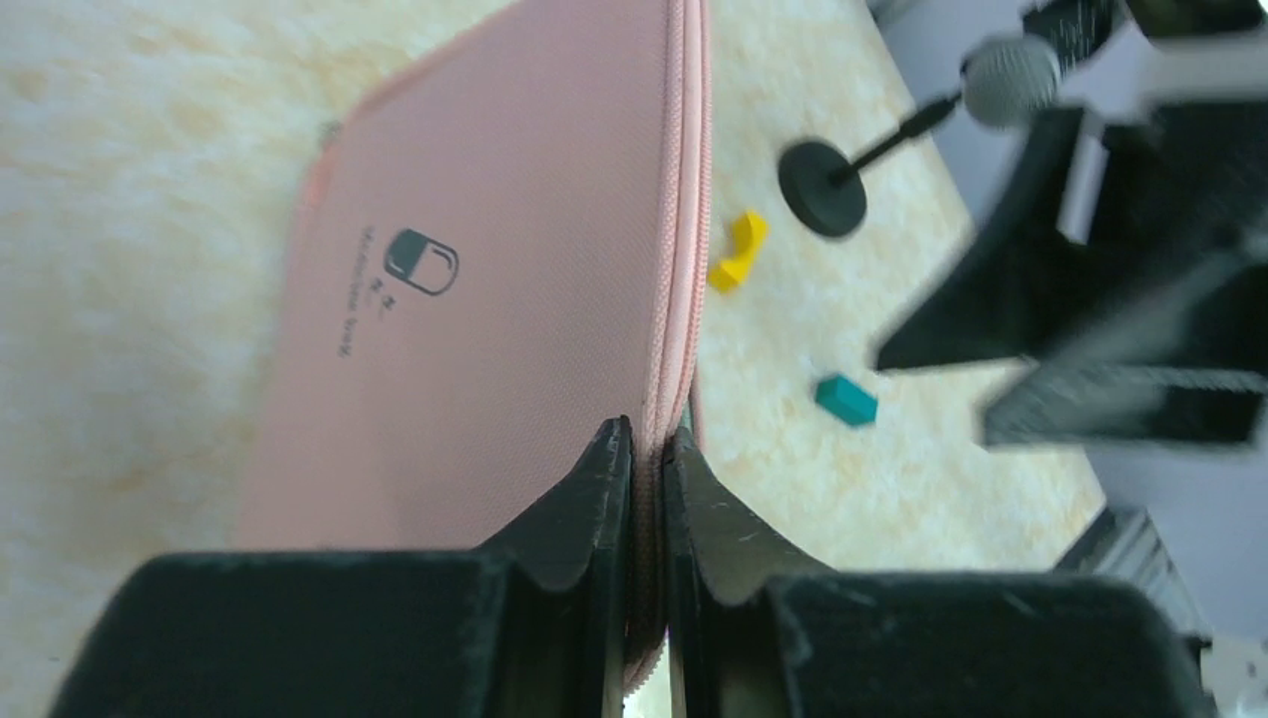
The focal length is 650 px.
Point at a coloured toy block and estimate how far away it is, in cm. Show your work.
Pixel: (847, 403)
Endpoints: (819, 382), (873, 419)
Apparent size = √((873 − 819)² + (419 − 382)²) = 65 px
Actual size ≈ 5.7 cm
Distance = focal length × actual size ÷ apparent size = 650 × 5.7 ÷ 65 = 57.0 cm
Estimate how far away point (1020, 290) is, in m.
0.254
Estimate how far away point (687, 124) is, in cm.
15.7
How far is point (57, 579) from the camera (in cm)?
29.0
